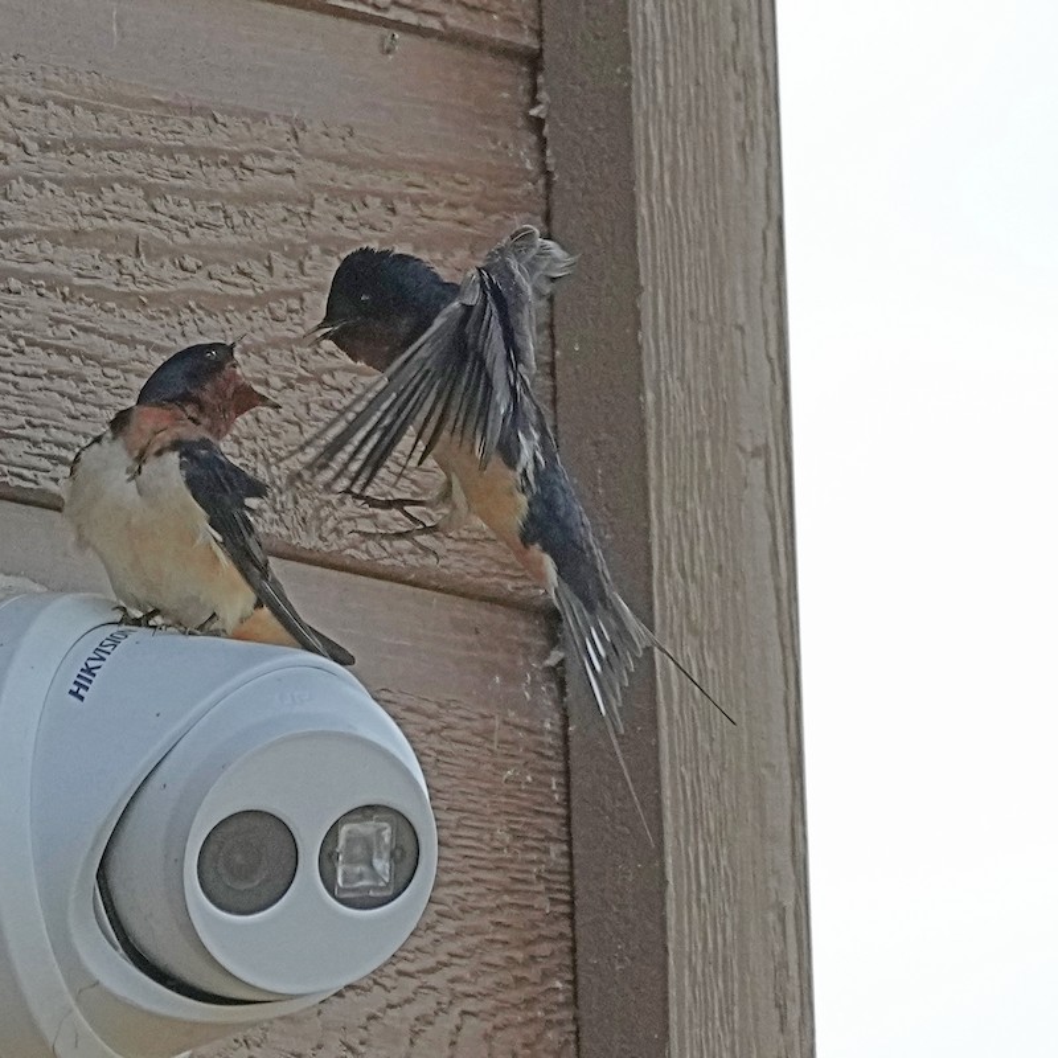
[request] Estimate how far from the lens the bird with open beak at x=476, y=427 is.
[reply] 809 mm
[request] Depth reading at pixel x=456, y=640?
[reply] 883 mm
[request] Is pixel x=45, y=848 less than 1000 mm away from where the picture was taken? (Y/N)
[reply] Y
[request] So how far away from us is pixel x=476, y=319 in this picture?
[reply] 803 mm
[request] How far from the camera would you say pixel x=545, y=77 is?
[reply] 913 mm
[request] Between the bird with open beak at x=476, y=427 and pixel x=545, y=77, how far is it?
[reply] 146 mm
